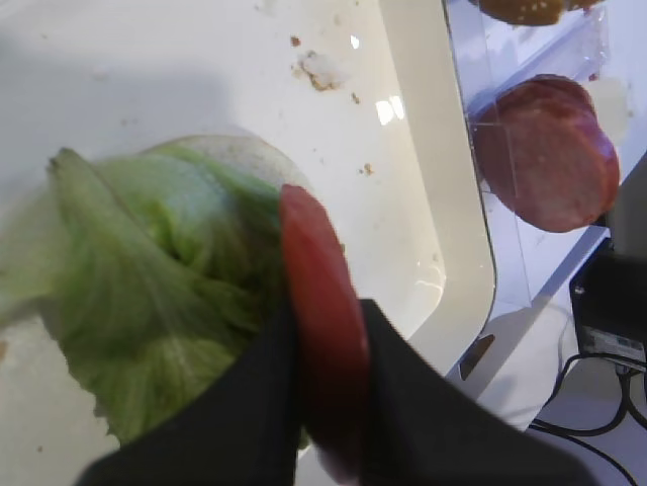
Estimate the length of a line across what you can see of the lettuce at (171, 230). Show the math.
Physical size ≈ 6.6 cm
Endpoints: (59, 344), (235, 167)
Apparent size = √((235 − 59)² + (344 − 167)²) = 250 px
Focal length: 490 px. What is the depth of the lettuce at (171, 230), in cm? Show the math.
Depth = focal length × physical size / apparent size = 490 × 6.6 / 250 = 12.9 cm
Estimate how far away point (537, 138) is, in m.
0.216
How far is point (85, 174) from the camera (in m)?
0.107
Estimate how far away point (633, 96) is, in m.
0.393
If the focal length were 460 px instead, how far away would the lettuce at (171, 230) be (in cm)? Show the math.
Depth = focal length × physical size / apparent size = 460 × 6.6 / 250 = 12.1 cm
